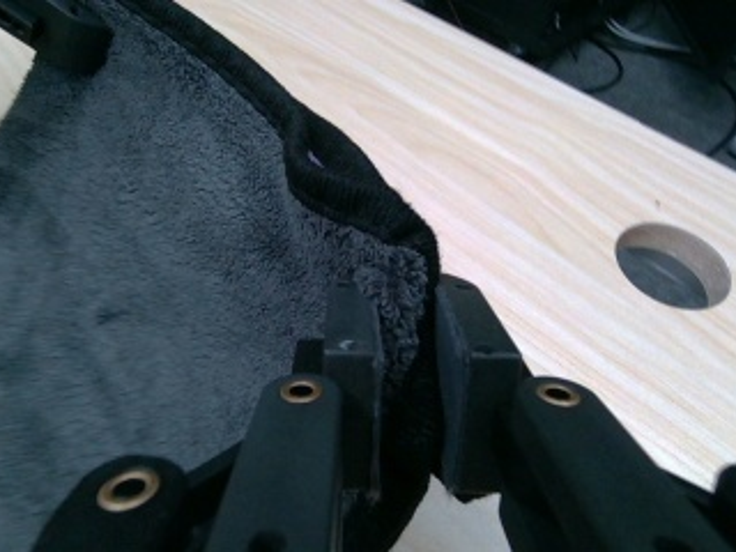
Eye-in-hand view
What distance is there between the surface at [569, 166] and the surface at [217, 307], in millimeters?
The straight-line distance between the surface at [569, 166] and the surface at [217, 307] is 201mm.
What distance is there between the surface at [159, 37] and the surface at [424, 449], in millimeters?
The straight-line distance between the surface at [159, 37] and the surface at [424, 449] is 137mm.
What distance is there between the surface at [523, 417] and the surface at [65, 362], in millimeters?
The straight-line distance between the surface at [523, 417] and the surface at [65, 362] is 166mm.
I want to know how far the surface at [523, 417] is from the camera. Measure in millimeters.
The surface at [523, 417] appears at a camera distance of 67mm.
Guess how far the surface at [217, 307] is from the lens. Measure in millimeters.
As far as I can tell, the surface at [217, 307] is 158mm from the camera.
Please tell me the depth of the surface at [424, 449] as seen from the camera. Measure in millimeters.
Along the camera's viewing axis, the surface at [424, 449] is 87mm out.
